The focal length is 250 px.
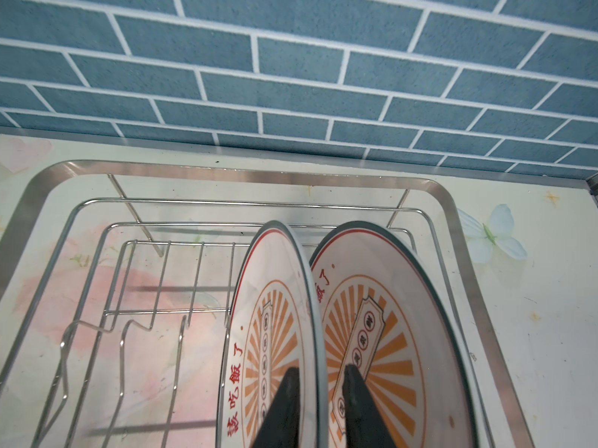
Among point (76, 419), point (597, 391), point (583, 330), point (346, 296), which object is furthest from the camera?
point (583, 330)

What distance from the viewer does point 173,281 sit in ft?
0.889

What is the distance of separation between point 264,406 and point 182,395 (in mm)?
120

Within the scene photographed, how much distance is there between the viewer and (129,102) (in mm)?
326

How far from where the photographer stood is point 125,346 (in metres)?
0.242

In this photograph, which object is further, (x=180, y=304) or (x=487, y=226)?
(x=487, y=226)

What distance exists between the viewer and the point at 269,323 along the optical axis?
157 millimetres

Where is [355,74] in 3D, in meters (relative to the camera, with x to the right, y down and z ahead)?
(0.063, -0.153, 0.281)

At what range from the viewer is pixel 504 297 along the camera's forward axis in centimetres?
28.7

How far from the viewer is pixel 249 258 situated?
0.190 metres

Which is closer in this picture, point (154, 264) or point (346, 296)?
point (346, 296)

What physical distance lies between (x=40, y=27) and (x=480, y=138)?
507 millimetres

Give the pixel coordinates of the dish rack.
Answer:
(225, 168)

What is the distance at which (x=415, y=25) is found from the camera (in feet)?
0.781

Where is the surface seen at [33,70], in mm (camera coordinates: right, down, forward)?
(-279, -152, 299)

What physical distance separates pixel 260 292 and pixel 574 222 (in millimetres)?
474

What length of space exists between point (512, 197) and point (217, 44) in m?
0.431

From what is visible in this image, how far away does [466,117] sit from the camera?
319 mm
